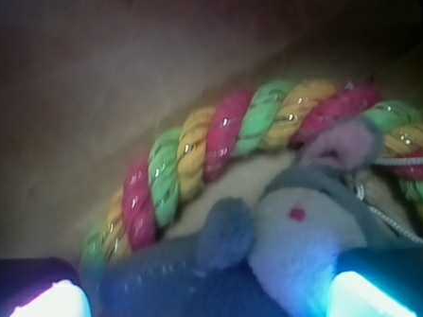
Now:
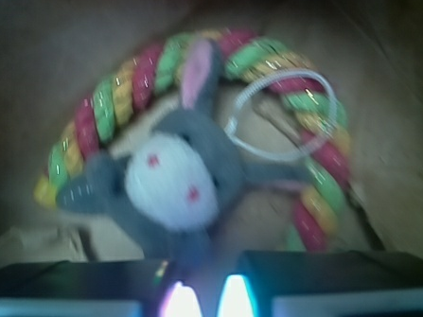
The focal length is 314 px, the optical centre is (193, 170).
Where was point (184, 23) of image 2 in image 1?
[274, 63]
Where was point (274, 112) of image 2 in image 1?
[382, 198]
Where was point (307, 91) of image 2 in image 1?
out of view
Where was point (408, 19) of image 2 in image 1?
out of view
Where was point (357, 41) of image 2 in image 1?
out of view
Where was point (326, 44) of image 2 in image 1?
out of view
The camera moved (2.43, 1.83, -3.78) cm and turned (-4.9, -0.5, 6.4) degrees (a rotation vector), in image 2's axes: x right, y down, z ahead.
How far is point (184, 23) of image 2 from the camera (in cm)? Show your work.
Same point in image 1: (274, 63)
Lens distortion: small
With the camera's turn undone = (274, 63) rotated by (4.9, 0.5, -6.4) degrees = (265, 23)
Parallax in x = 265 − 184 = 81 px
Pixels from centre = 265 − 193 = 72 px
Depth = (focal length × move right − pixels from centre × move ahead) ÷ parallax = (314 × 2.43 − 72 × (-3.78)) ÷ 81 = (763.02 − (-272.16)) ÷ 81 = 1035.18 ÷ 81 = 12.8 cm
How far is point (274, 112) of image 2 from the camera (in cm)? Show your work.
Same point in image 1: (382, 198)
Lens distortion: too large to triangulate
Estimated depth ≈ 12.9 cm
